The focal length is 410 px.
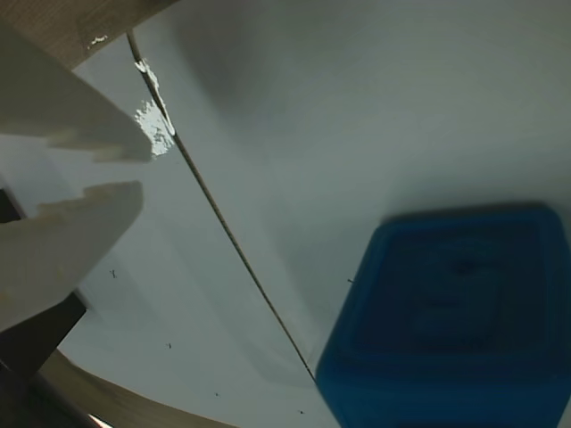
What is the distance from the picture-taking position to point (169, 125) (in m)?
0.166

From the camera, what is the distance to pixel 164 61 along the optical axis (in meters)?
0.153

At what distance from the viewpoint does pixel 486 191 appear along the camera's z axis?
0.120 m

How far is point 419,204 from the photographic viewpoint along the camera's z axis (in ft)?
0.443

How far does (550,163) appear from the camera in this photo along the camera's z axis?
0.341 feet

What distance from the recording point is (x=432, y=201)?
0.433 feet

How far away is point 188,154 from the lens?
0.571 feet

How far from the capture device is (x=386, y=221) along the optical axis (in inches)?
5.73

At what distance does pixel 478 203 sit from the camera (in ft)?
0.406
